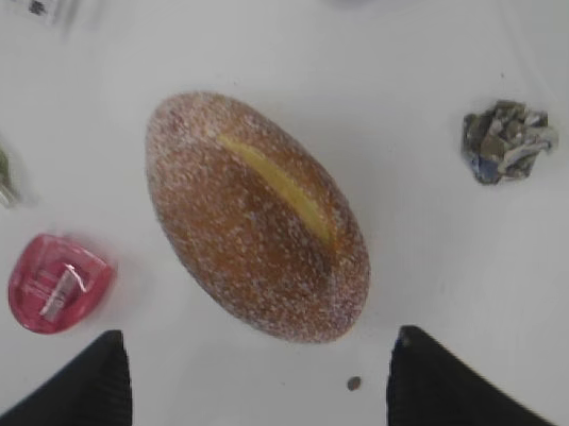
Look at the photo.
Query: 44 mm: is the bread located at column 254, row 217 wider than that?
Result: yes
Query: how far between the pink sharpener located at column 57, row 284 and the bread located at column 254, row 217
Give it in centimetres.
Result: 10.3 cm
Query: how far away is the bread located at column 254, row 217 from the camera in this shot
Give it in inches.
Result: 6.8 in
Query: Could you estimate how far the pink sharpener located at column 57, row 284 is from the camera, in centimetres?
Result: 22.4 cm
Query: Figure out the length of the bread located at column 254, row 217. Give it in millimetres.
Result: 112 mm
